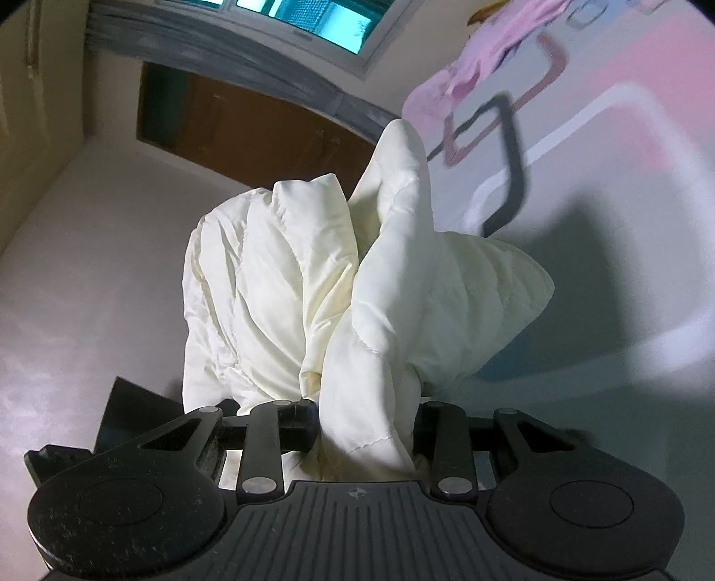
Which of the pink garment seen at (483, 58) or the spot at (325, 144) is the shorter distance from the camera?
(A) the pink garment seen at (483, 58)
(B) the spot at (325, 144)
A
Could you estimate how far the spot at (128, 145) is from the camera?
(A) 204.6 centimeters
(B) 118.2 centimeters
A
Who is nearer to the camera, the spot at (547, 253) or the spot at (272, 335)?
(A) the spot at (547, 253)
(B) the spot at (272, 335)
B
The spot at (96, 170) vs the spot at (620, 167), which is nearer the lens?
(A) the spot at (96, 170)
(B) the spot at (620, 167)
B
